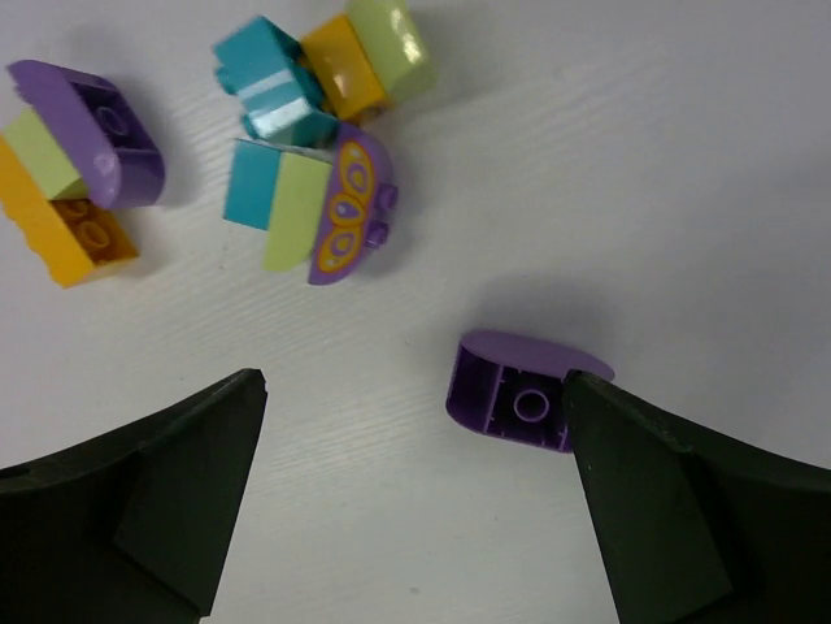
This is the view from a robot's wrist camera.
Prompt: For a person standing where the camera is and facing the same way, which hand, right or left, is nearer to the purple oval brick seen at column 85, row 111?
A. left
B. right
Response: A. left

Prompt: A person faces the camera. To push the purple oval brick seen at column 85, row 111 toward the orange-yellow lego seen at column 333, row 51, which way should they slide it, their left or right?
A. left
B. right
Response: A. left

